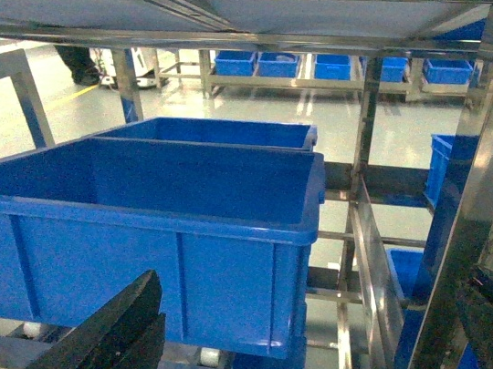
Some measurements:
The left/right gap between the gripper fingers and the blue box at pixel x=84, y=214 measures 0.206 metres left.
Counting only the direction the gripper points, the blue box at pixel x=84, y=214 is ahead of the jaw tips by 0.232 metres.
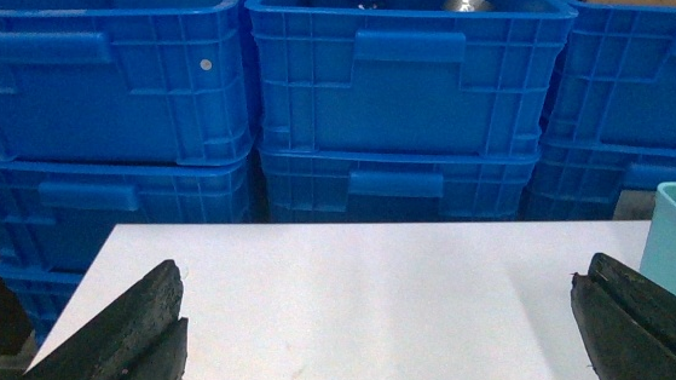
The left/right gap between the gripper fingers and the blue box at pixel x=405, y=78 measures 0.056 metres right.
Counting only the direction the gripper points, the blue box at pixel x=405, y=78 is ahead of the jaw tips by 0.384 metres.
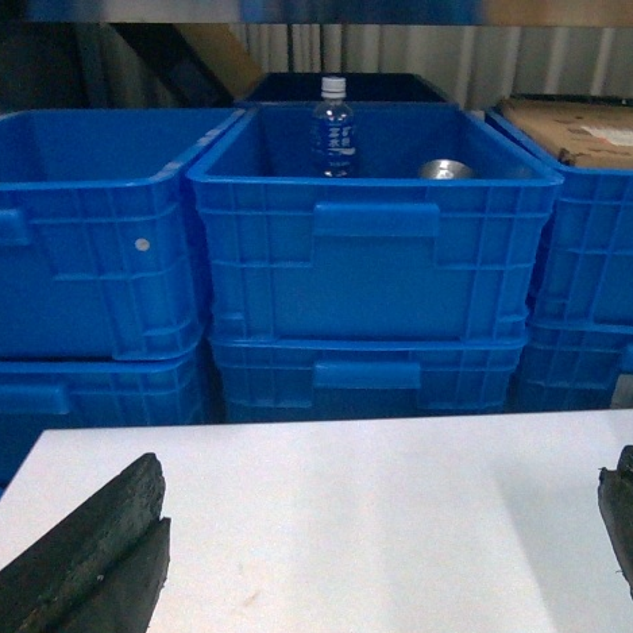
Counting only the direction the gripper points, the blue box at pixel x=379, y=255 is ahead of the jaw tips by 0.374 metres.
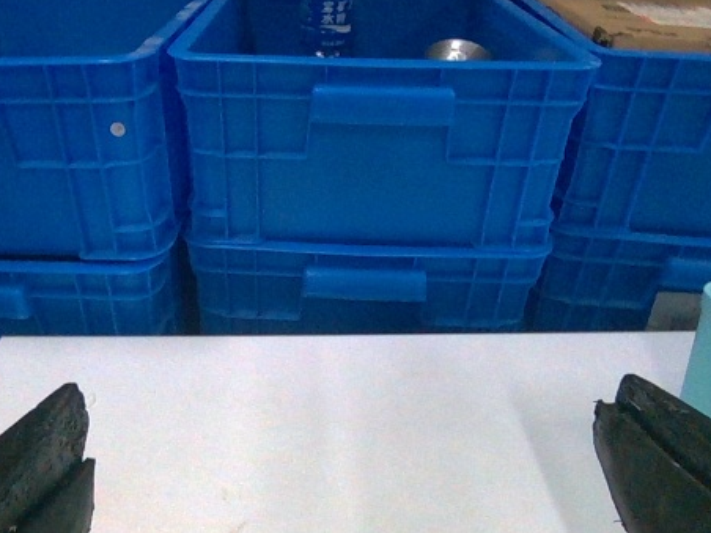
Counting only the direction the gripper points, the blue box at pixel x=378, y=147 is ahead of the jaw tips by 0.384 metres.
